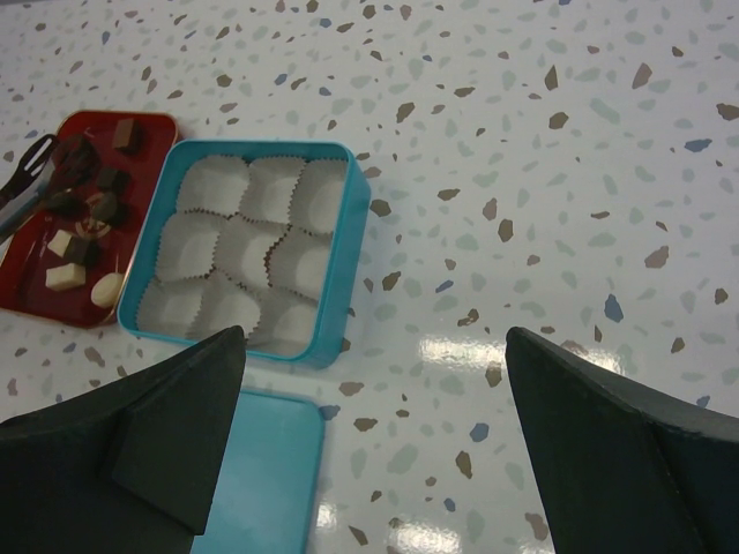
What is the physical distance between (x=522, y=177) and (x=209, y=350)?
33.6 cm

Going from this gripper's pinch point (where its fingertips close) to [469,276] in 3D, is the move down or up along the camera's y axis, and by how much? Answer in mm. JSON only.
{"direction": "up", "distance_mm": 24}

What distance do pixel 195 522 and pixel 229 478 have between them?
29.6 centimetres

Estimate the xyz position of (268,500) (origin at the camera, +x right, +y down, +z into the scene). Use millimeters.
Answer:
(-88, 173, 362)

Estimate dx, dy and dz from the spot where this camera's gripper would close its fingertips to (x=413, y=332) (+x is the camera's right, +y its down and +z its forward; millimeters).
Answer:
(30, 22, 225)

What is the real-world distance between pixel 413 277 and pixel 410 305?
2.4cm

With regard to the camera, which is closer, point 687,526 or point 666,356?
point 687,526

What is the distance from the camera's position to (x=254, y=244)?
42.3cm

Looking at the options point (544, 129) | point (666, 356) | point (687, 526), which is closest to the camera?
point (687, 526)

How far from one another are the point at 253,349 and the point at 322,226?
0.400ft

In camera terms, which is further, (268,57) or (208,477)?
(268,57)

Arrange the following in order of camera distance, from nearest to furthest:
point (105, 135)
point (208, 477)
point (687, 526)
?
point (687, 526)
point (208, 477)
point (105, 135)

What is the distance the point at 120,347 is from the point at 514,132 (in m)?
0.421

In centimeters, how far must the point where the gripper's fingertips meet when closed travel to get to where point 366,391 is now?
23.1

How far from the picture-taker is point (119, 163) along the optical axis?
50.4 centimetres

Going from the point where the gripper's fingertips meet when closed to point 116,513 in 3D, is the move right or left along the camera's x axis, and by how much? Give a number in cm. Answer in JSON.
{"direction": "left", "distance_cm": 4.4}

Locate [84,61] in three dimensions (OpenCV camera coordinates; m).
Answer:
(-0.374, -0.283, 0.570)

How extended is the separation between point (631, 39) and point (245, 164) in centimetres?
36.9

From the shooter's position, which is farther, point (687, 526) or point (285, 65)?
point (285, 65)

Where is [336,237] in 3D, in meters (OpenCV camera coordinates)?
(-0.033, -0.037, 0.354)

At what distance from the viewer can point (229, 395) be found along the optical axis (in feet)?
0.438

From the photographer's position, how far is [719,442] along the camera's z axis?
5.6cm

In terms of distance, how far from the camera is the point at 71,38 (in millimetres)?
590

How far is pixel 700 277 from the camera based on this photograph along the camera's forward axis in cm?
33.4

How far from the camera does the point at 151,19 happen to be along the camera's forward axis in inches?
22.17

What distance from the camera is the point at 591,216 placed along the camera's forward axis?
0.366m

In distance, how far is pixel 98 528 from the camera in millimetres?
73
